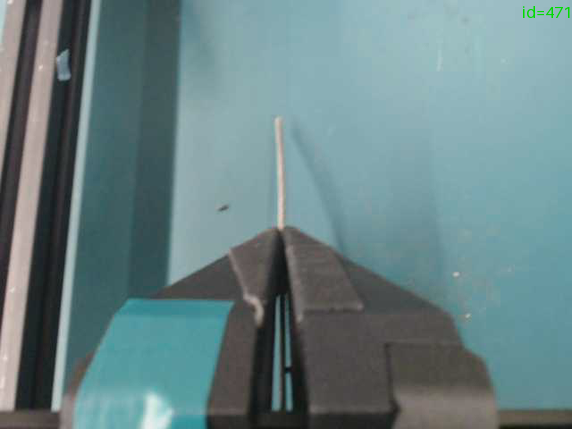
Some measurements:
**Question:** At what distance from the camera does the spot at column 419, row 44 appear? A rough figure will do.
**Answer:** 21 cm.

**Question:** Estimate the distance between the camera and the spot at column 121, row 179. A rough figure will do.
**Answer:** 21 cm.

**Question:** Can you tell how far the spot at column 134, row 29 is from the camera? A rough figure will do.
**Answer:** 22 cm.

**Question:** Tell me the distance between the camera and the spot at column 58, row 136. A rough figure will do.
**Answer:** 18 cm.

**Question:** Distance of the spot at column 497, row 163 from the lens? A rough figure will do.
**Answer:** 20 cm.

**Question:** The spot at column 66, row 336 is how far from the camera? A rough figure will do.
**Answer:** 19 cm.

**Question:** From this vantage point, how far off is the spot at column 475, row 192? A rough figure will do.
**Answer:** 20 cm.

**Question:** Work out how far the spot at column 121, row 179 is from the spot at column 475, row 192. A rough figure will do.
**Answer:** 12 cm.

